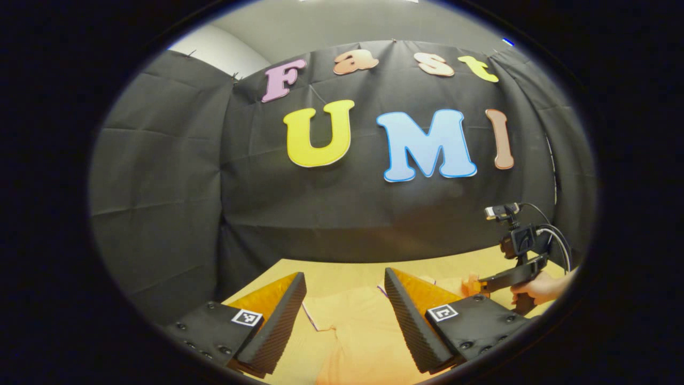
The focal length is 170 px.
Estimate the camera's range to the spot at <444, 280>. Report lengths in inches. 17.3
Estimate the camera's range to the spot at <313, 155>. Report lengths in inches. 29.3
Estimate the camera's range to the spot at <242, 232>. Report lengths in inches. 33.2
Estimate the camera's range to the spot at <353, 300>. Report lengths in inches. 16.9
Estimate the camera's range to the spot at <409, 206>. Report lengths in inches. 25.5
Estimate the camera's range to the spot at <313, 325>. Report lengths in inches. 12.4
